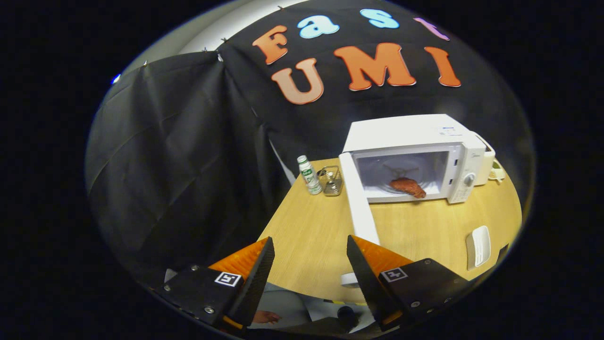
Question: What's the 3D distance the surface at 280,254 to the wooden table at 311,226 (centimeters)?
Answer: approximately 15.7 centimeters

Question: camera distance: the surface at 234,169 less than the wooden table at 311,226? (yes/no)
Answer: no

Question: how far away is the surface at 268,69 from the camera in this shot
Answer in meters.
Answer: approximately 0.690 meters

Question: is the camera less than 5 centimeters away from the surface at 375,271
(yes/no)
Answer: no

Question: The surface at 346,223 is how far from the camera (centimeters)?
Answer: approximately 47.8 centimeters

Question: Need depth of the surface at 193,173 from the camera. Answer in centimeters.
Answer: approximately 55.4 centimeters

